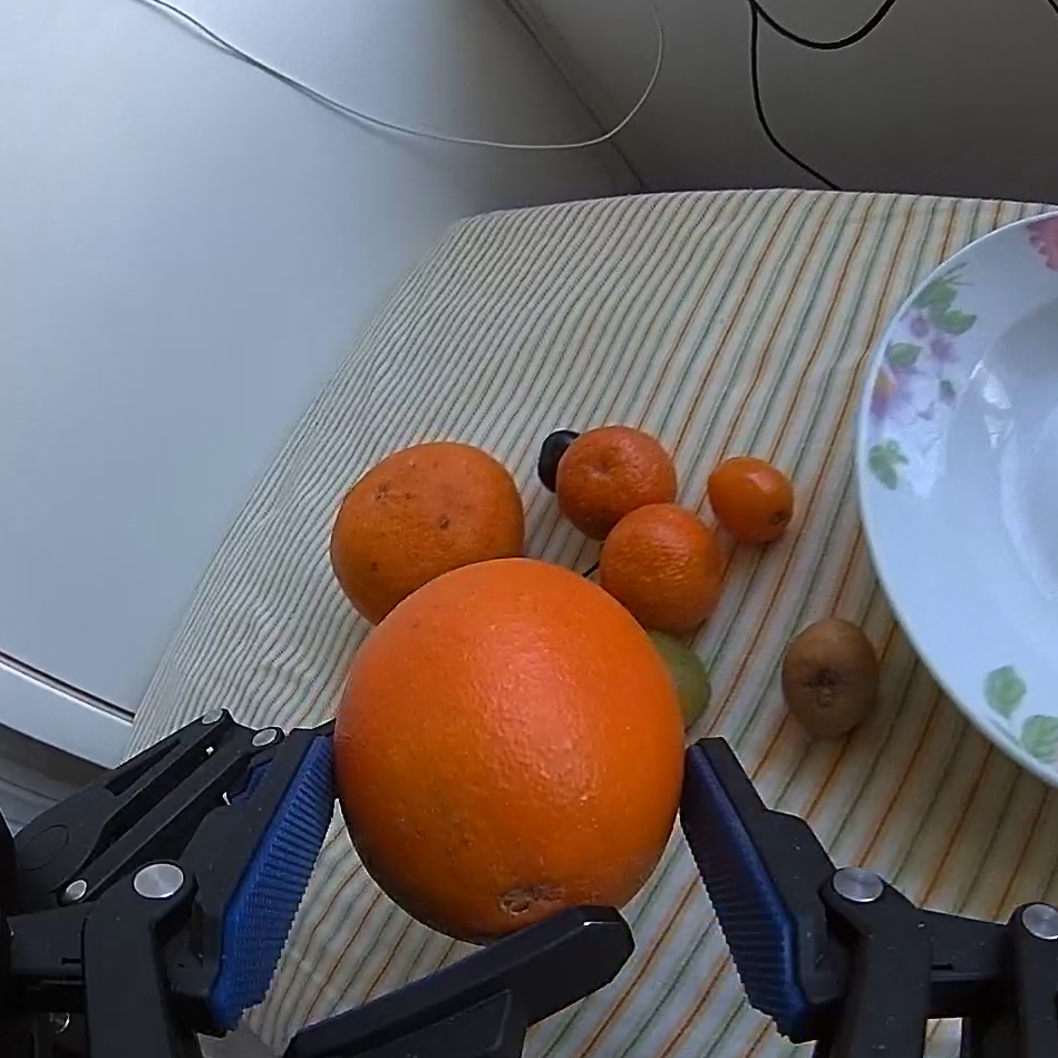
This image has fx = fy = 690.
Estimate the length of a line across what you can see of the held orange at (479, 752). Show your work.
Real size ~ 5.6 cm
Edge pixels: (339, 790), (679, 700)
Size in pixels = sqrt((679 - 339)**2 + (790 - 700)**2) = 352 px
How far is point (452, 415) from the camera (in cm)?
33.3
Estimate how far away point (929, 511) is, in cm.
14.3
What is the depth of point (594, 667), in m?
0.10
